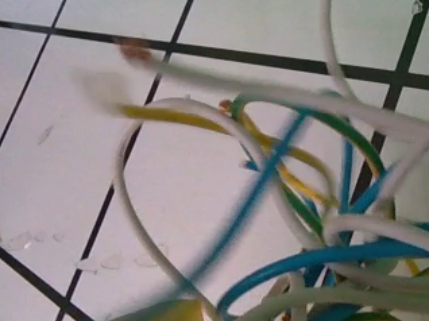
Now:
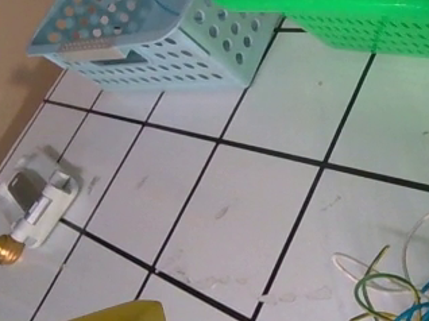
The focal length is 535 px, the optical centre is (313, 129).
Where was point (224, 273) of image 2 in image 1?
[40, 226]
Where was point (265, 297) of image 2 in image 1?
[84, 262]
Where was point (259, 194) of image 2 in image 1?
[89, 103]
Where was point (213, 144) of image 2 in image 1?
[44, 37]
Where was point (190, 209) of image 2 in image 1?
[11, 133]
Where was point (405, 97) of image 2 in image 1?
out of view
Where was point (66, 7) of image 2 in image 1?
out of view
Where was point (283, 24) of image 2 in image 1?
out of view
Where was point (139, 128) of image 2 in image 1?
out of view
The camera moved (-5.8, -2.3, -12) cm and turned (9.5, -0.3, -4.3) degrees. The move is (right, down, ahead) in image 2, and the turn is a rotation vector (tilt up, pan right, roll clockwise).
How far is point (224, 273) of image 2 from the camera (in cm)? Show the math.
Same point in image 1: (40, 226)
Lens distortion: small
Corrected for the turn = (40, 226) rotated by (-9.5, 0.3, 4.3) degrees = (22, 299)
Parallax in x = 22 - 224 = -202 px
Pixels from centre = 22 - 313 = -291 px
Depth = (focal length × move right - pixels from centre × move ahead) / parallax = (535 × (-5.8) - (-291) × (-12)) / (-202) = (-3103 - 3492) / (-202) = -6595 / (-202) = 32.6 cm
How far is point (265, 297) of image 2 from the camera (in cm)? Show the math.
Same point in image 1: (84, 262)
Lens distortion: small
Corrected for the turn = (84, 262) rotated by (-9.5, 0.3, 4.3) degrees = (62, 342)
Parallax in x = 62 - 265 = -203 px
Pixels from centre = 62 - 313 = -251 px
Depth = (focal length × move right - pixels from centre × move ahead) / parallax = (535 × (-5.8) - (-251) × (-12)) / (-203) = (-3103 - 3012) / (-203) = -6115 / (-203) = 30.1 cm
